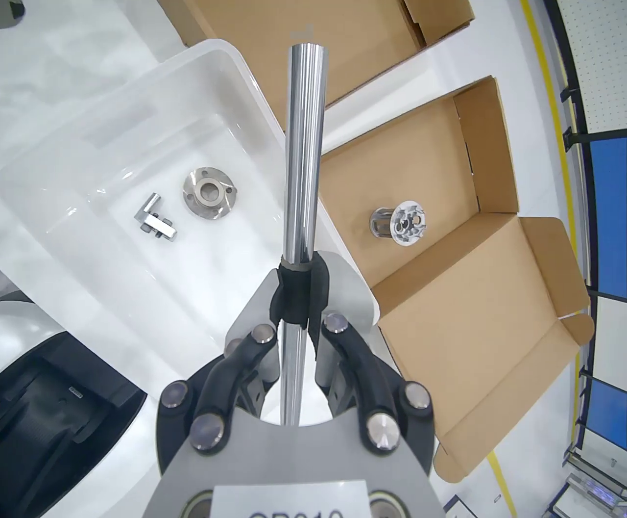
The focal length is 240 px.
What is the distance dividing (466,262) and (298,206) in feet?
1.121

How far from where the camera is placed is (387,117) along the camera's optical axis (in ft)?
1.079

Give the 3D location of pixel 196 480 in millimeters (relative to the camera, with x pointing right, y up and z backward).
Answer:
(-24, -49, -49)

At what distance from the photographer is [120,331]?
0.871 ft

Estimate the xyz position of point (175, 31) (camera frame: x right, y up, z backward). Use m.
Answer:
(-0.135, 0.233, -0.226)

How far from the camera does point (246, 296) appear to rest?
309 mm

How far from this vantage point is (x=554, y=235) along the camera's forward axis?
33.6cm

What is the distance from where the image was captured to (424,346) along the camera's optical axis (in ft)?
1.066

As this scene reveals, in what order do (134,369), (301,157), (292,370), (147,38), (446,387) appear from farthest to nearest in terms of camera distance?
(446,387), (134,369), (147,38), (292,370), (301,157)

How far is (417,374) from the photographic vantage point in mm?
322

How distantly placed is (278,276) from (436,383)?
338mm

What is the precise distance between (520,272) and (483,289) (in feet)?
0.300

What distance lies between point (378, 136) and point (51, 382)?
2.470 feet

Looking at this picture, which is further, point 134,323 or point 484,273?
point 484,273

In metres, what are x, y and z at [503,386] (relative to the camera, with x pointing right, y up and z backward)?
(0.312, -0.206, -0.350)

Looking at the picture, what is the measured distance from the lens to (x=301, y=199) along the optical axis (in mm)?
103

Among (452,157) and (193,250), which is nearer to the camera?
(193,250)

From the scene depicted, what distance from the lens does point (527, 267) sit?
1.240 feet

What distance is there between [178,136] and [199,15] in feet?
0.361

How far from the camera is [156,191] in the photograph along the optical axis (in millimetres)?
253

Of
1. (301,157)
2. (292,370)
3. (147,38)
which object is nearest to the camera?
(301,157)

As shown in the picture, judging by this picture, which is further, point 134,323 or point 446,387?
point 446,387

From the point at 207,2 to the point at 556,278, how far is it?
621mm
